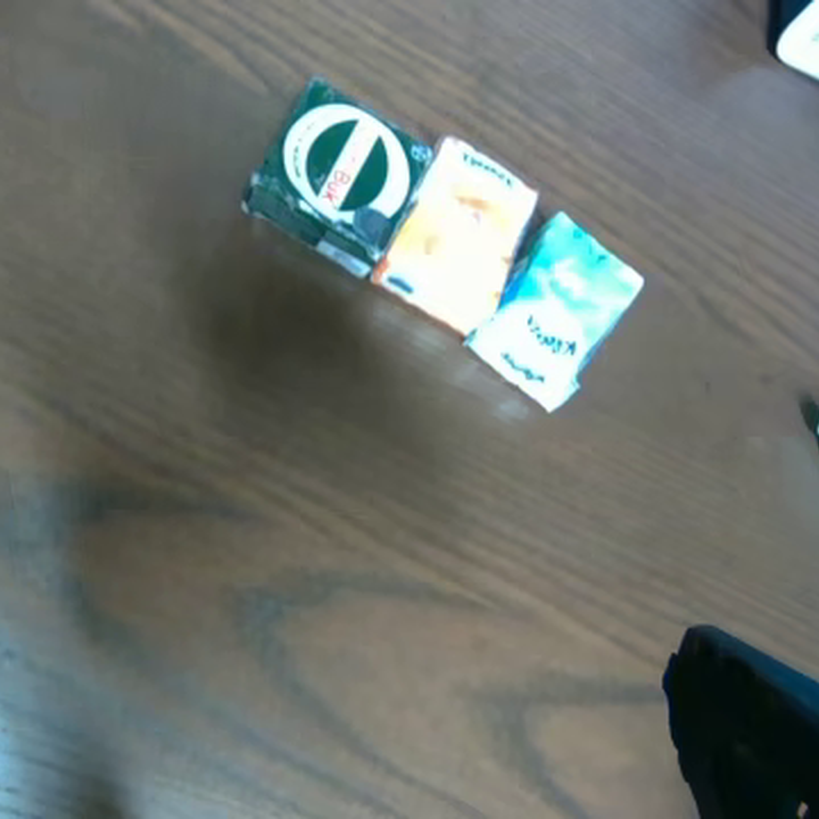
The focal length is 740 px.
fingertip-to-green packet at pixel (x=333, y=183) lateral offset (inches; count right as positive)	0.5
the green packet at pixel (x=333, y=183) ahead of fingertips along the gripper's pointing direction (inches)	9.6
